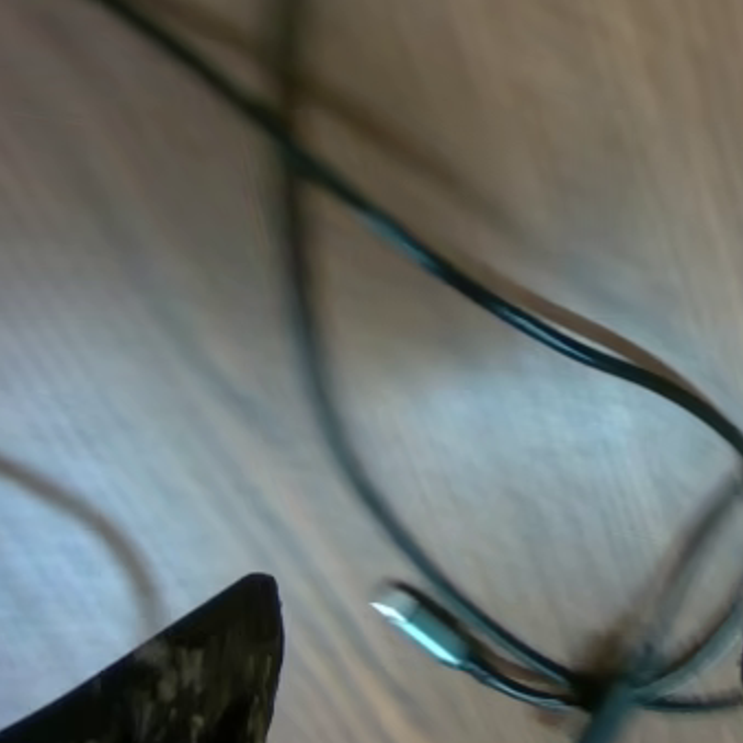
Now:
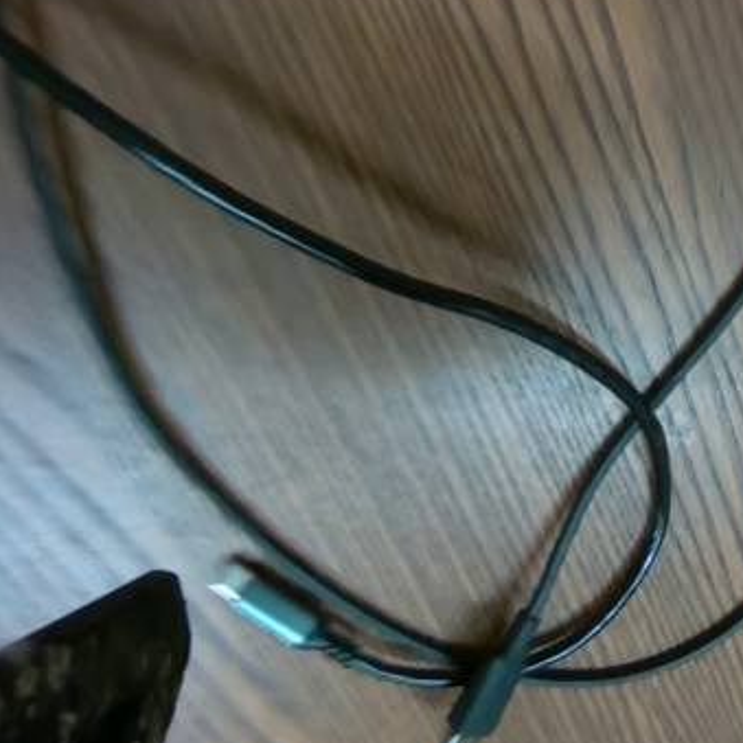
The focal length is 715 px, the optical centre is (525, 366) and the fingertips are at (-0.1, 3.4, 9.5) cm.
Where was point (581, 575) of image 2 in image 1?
[691, 612]
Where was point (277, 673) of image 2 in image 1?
[416, 689]
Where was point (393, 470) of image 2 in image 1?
[539, 511]
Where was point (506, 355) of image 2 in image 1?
[644, 413]
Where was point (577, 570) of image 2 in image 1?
[688, 608]
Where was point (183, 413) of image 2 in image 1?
[368, 452]
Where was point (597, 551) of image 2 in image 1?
[706, 591]
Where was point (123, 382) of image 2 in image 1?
[323, 423]
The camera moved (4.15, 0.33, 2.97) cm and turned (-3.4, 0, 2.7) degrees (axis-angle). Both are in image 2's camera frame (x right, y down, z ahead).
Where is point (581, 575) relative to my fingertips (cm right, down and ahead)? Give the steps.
Same point in image 1: (691, 612)
Lens distortion: small
Without the rotation = (691, 612) rotated by (3.4, 0, -2.7) degrees = (698, 558)
Disparity in x = 698 - 581 = 117 px
Pixels from centre = 698 - 525 = 173 px
Depth = (focal length * move right - pixels from centre * move ahead) / disparity = (715 * 4.15 - 173 * 2.97) / 117 = (2967.25 - 513.81) / 117 = 2453.44 / 117 = 21.0 cm
Right of the camera = (x - centre x) * depth / focal length = (581 - 525) * 21.0 / 715 = 1.6 cm
Down from the camera = (y - centre y) * depth / focal length = (575 - 366) * 21.0 / 715 = 6.1 cm
Offset = (right, down, depth) - fingertips = (1.6, 6.1, 21.0) - (-0.1, 3.4, 9.5) = (1.7, 2.7, 11.5) cm
If I closed now, would that point be between the fingertips? no
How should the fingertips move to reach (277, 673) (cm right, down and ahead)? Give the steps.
Same point in image 1: (416, 689)
Lens distortion: small
Without the rotation = (416, 689) rotated by (3.4, 0, -2.7) degrees = (433, 644)
Disparity in x = 433 - 277 = 156 px
Pixels from centre = 433 - 525 = -92 px
Depth = (focal length * move right - pixels from centre * move ahead) / disparity = (715 * 4.15 - (-92) * 2.97) / 156 = (2967.25 - (-273.24)) / 156 = 3240.49 / 156 = 20.8 cm
Right of the camera = (x - centre x) * depth / focal length = (277 - 525) * 20.8 / 715 = -7.2 cm
Down from the camera = (y - centre y) * depth / focal length = (673 - 366) * 20.8 / 715 = 8.9 cm
Offset = (right, down, depth) - fingertips = (-7.2, 8.9, 20.8) - (-0.1, 3.4, 9.5) = (-7.1, 5.5, 11.3) cm
If I closed now, would that point be between the fingertips? no
